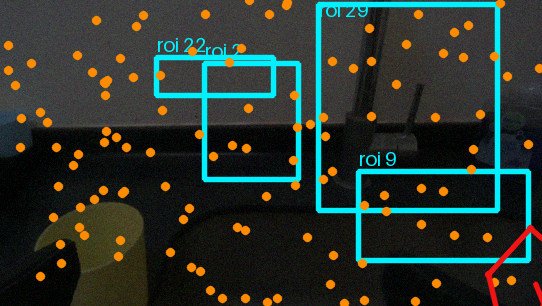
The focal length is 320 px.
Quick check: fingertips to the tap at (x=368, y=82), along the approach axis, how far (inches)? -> 11.1 inches
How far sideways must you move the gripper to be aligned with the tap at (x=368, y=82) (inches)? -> Right by 5.8 inches
